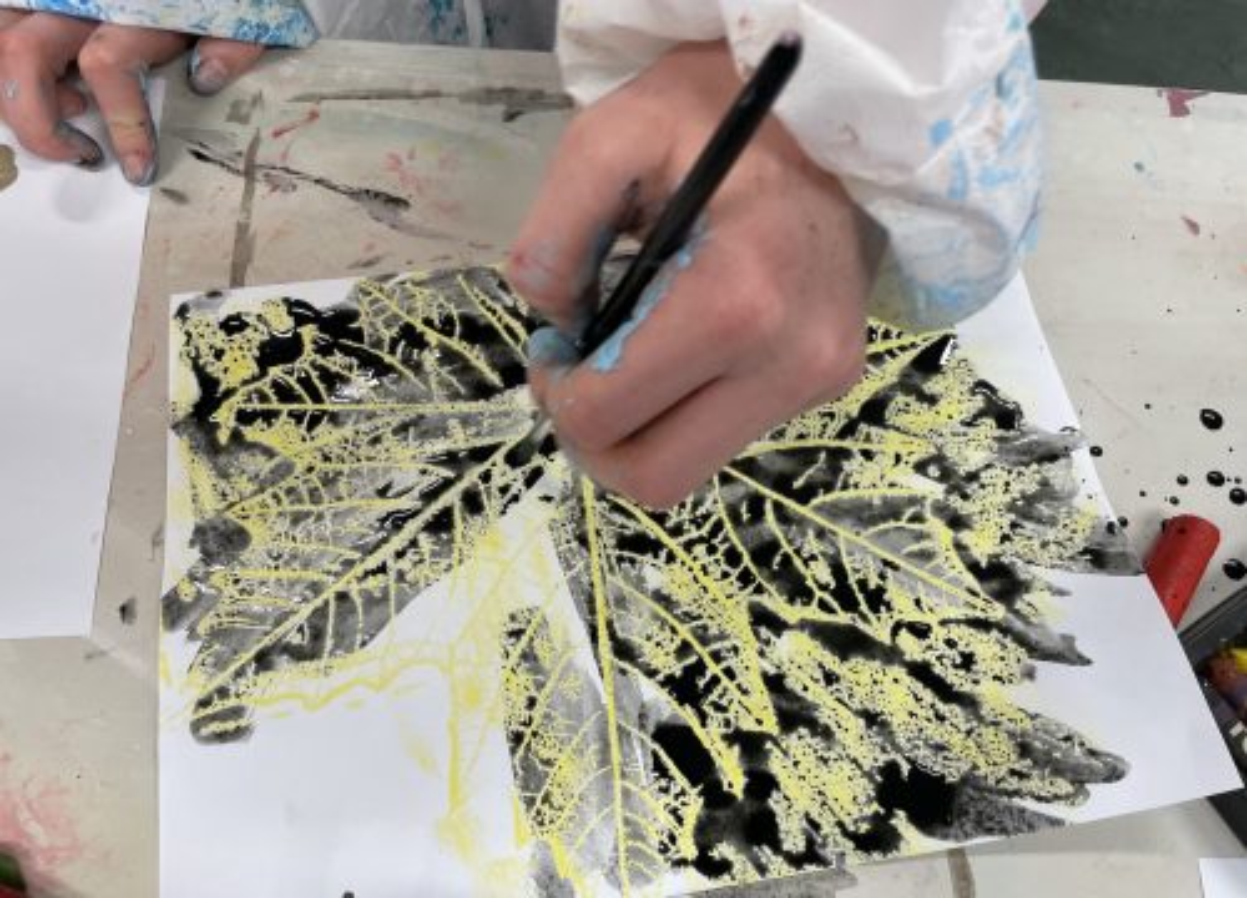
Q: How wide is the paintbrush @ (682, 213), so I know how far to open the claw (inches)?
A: The paintbrush @ (682, 213) is roughly 0.3 inches across.
